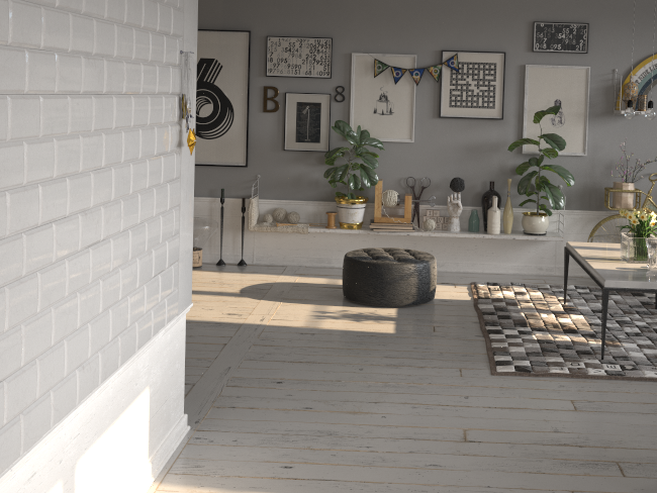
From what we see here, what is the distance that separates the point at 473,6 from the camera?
775cm

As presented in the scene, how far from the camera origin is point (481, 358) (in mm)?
5521

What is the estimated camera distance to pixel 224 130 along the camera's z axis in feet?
26.7

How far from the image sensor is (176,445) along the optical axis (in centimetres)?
414

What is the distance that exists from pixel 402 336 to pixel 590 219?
286cm

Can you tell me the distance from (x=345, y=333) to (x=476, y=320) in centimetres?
102

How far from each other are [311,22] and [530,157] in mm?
2314

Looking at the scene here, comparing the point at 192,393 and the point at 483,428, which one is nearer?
the point at 483,428

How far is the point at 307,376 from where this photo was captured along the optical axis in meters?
5.14

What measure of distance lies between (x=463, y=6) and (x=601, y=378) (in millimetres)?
3922

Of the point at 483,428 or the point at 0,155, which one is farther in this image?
the point at 483,428

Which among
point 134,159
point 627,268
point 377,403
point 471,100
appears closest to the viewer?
point 134,159

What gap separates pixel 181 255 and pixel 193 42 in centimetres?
94

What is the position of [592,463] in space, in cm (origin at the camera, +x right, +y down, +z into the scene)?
(116, 95, 399)

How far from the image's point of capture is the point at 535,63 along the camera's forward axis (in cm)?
778

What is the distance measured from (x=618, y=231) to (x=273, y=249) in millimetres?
3134

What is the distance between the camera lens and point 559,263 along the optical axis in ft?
26.4

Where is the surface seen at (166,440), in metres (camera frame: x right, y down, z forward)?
(-0.69, 0.82, 4.02)

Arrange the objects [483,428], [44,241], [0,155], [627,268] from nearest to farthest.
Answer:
[0,155]
[44,241]
[483,428]
[627,268]

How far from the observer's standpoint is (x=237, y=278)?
7.69m

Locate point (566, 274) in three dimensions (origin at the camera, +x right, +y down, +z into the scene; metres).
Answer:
(1.81, 0.22, 6.78)

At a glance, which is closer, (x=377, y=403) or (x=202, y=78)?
(x=377, y=403)

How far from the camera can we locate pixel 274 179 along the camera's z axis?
26.9 feet
